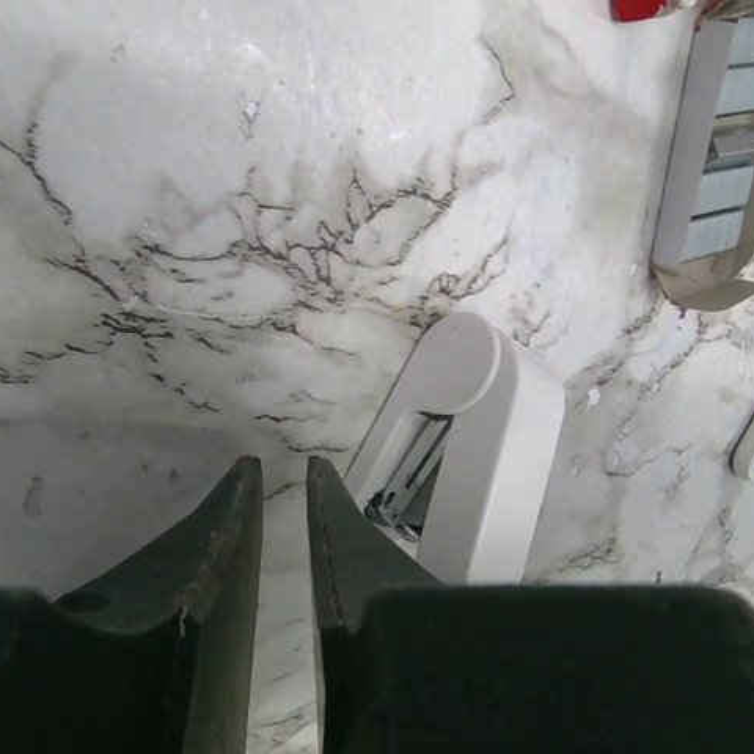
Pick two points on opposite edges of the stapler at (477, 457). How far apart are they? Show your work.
Real size ≈ 4.3 cm
Endpoints: (384, 406), (542, 493)
Size in pixels = sqrt((542 - 384)^2 + (493 - 406)^2) = 180 px
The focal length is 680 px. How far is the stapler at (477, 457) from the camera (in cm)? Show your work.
Depth = focal length * real size / size in pixels = 680 * 4.3 / 180 = 16.2 cm
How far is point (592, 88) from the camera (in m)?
0.174
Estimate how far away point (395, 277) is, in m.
0.164
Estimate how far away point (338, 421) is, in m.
0.172
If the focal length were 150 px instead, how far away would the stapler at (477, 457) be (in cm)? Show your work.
Depth = focal length * real size / size in pixels = 150 * 4.3 / 180 = 3.6 cm
